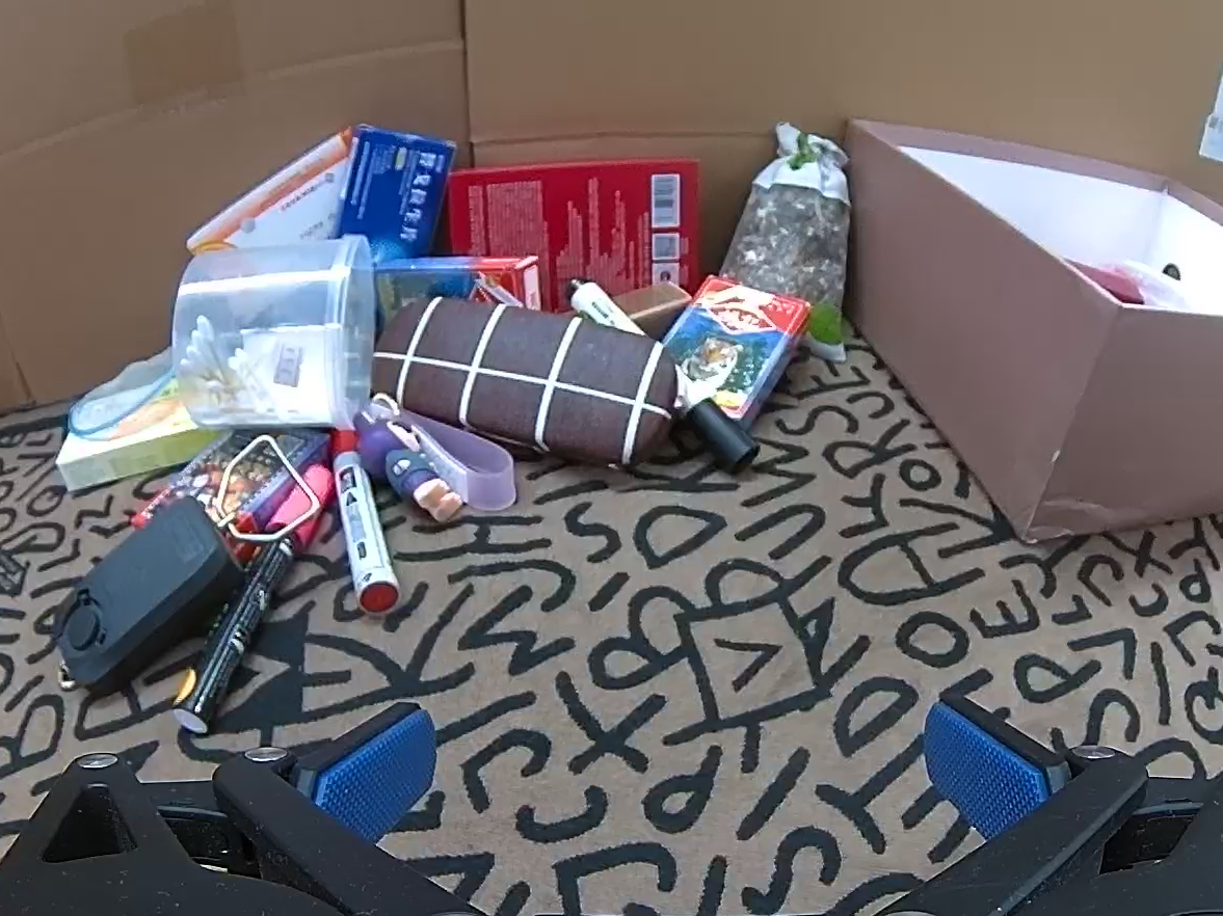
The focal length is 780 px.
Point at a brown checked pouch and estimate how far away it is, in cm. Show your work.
Position in the image: (567, 385)
Endpoints: (508, 439), (544, 313)
Size in pixels = √((544 - 508)² + (439 - 313)²) = 131 px
Physical size ≈ 6.0 cm
Depth = focal length · physical size / size in pixels = 780 · 6.0 / 131 = 35.7 cm
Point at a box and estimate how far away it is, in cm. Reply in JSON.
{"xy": [619, 225], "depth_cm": 40.6}
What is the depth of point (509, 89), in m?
0.381
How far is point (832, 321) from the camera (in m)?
0.430
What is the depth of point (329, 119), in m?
0.361
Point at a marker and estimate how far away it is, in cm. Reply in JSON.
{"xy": [366, 544], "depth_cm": 28.2}
